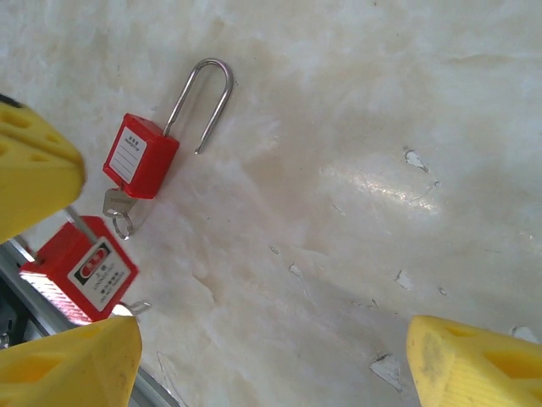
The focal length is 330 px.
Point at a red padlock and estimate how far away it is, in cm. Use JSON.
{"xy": [83, 271], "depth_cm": 16.2}
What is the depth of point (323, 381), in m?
0.168
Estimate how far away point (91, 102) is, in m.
0.277
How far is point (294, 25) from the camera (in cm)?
18.2
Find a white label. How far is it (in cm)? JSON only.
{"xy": [124, 161], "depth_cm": 22.0}
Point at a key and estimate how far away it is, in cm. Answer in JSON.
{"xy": [117, 203], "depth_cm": 23.6}
